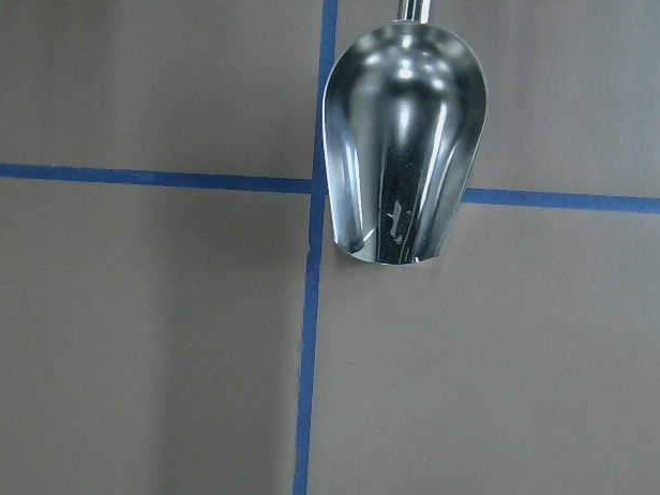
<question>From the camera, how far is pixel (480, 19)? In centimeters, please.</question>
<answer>32.8 centimeters</answer>
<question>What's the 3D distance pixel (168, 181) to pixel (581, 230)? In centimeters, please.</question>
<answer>28.3 centimeters</answer>
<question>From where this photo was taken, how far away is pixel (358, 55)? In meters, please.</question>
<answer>0.290 meters</answer>
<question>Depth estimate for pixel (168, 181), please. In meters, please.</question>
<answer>0.346 meters</answer>
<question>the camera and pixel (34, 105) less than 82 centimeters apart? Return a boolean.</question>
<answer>true</answer>
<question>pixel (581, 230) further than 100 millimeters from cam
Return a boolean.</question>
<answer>true</answer>
